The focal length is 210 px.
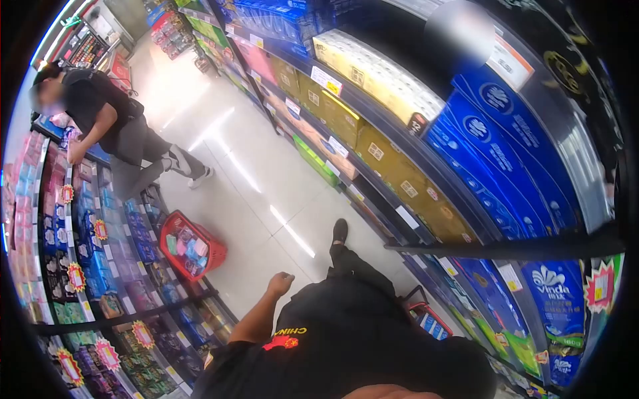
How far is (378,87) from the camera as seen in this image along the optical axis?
13.17 inches

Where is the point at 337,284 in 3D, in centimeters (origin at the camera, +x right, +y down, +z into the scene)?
(5.1, 22.5, 49.6)

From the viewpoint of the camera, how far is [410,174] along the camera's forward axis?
0.500 meters

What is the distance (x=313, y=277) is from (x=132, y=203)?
1.451 m

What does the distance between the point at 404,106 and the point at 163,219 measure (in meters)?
1.744

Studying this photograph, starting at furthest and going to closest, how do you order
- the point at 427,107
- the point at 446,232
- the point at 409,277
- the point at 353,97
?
the point at 409,277 > the point at 446,232 > the point at 353,97 > the point at 427,107

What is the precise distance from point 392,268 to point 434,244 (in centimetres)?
89.0

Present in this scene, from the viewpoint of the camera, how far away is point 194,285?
1244mm

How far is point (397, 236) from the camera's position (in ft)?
3.258

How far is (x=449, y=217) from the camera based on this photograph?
17.52 inches

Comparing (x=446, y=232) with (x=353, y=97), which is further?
(x=446, y=232)

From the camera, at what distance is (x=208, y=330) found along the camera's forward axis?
0.986 m

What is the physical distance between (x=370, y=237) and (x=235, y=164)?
2.481 m

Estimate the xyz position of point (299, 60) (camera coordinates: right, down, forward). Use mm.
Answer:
(-46, -350, 442)

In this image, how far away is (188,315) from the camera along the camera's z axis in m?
0.933

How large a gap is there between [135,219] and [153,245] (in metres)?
0.244

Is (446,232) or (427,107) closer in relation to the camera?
(427,107)

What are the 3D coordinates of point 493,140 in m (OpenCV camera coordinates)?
(0.270, -0.087, 0.220)

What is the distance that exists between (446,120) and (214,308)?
1.698m

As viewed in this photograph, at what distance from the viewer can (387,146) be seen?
0.523 m

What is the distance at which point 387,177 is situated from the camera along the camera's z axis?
61.7 centimetres

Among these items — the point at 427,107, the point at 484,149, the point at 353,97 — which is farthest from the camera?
the point at 353,97

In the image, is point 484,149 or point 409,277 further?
point 409,277
